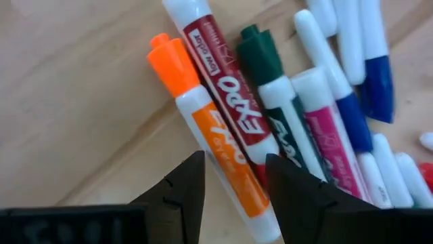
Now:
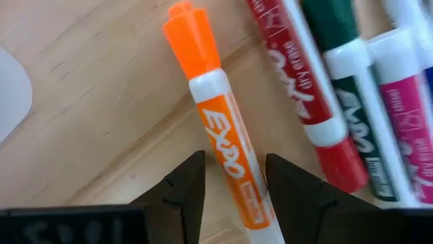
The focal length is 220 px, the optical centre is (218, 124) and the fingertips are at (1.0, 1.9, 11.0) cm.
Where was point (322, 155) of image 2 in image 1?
[262, 171]
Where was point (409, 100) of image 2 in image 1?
[326, 126]
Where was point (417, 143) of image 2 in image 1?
[336, 160]
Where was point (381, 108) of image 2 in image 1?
[305, 132]
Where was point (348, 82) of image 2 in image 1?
[276, 112]
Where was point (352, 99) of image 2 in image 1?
[281, 125]
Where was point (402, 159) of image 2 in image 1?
[326, 173]
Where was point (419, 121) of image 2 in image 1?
[335, 142]
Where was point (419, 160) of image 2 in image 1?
[339, 174]
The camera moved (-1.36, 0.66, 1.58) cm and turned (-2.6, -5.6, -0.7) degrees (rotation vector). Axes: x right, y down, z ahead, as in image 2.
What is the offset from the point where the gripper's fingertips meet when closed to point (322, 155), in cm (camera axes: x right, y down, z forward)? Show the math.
Same point in image 1: (262, 171)
Lens distortion: small
With the camera's turn undone = (262, 171) rotated by (2.6, 5.6, 0.7) degrees = (284, 162)
Parallax in x = 284 - 322 = -38 px
Pixels from centre = 284 - 218 = 66 px
Depth = (focal length · move right - pixels from centre · move ahead) / parallax = (220 · (-1.36) - 66 · 1.58) / (-38) = (-299.2 - 104.28) / (-38) = -403.48 / (-38) = 10.6 cm
Right of the camera = (x - centre x) · depth / focal length = (322 - 218) · 10.6 / 220 = 5.0 cm
Down from the camera = (y - centre y) · depth / focal length = (155 - 124) · 10.6 / 220 = 1.5 cm
Offset = (right, down, depth) - fingertips = (5.0, 1.5, 10.6) - (1.0, 1.9, 11.0) = (4.0, -0.4, -0.4) cm
Would closing now pinch that exact spot? maybe
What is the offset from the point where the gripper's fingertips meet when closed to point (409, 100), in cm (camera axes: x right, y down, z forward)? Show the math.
Same point in image 1: (326, 126)
Lens distortion: small
With the camera's turn undone = (326, 126) rotated by (2.6, 5.6, 0.7) degrees = (354, 117)
Parallax in x = 354 - 409 = -55 px
Pixels from centre = 354 - 218 = 136 px
Depth = (focal length · move right - pixels from centre · move ahead) / parallax = (220 · (-1.36) - 136 · 1.58) / (-55) = (-299.2 - 214.88) / (-55) = -514.08 / (-55) = 9.3 cm
Right of the camera = (x - centre x) · depth / focal length = (409 - 218) · 9.3 / 220 = 8.1 cm
Down from the camera = (y - centre y) · depth / focal length = (100 - 124) · 9.3 / 220 = -1.0 cm
Offset = (right, down, depth) - fingertips = (8.1, -1.0, 9.3) - (1.0, 1.9, 11.0) = (7.1, -2.9, -1.7) cm
Would closing now pinch that exact spot? no
